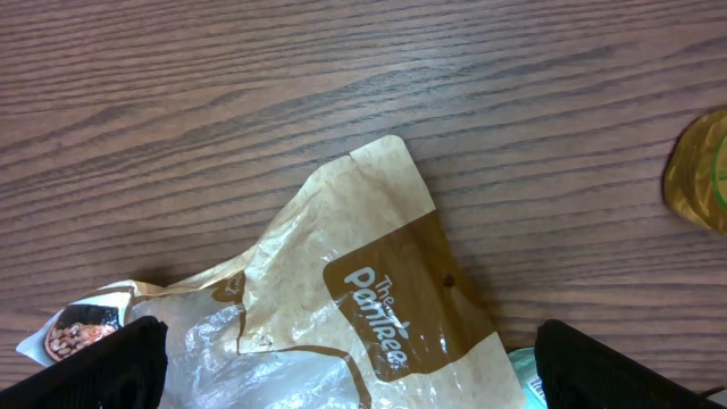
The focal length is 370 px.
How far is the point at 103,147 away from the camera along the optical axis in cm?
21.7

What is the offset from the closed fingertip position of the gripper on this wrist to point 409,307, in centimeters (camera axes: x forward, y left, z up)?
(7.4, -2.3, -1.3)

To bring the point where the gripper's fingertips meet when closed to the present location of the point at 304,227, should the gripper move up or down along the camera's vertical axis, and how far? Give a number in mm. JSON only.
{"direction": "up", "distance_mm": 23}

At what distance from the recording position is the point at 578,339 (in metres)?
0.079

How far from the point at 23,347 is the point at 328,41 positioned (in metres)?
0.218

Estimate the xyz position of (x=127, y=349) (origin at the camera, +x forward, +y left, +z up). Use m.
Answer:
(0.079, 0.050, -0.032)

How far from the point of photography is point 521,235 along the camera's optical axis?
0.643 ft

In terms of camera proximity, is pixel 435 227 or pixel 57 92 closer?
pixel 435 227

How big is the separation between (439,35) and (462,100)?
0.116 feet

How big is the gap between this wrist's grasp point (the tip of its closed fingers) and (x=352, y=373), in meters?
0.098

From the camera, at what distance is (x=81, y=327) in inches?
7.46

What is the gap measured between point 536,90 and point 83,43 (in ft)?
0.831

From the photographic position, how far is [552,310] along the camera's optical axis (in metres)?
0.199

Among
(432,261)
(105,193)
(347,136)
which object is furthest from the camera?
(105,193)

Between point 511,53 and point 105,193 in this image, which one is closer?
point 511,53

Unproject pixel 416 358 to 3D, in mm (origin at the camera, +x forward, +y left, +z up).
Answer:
(174, -27, -74)

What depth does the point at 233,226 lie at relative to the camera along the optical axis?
8.43 inches

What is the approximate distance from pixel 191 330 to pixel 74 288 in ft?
0.371

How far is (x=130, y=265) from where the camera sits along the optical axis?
22.5cm

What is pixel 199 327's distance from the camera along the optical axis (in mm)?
177

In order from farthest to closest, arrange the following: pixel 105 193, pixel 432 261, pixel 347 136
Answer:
1. pixel 105 193
2. pixel 347 136
3. pixel 432 261

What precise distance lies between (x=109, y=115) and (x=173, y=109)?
0.133ft

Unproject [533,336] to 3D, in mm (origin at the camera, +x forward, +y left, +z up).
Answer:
(202, -96, -74)

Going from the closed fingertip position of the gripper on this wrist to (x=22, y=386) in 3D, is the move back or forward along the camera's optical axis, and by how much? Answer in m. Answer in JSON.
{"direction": "back", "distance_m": 0.034}

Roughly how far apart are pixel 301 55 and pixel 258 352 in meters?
0.153

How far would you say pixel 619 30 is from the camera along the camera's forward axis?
0.179m
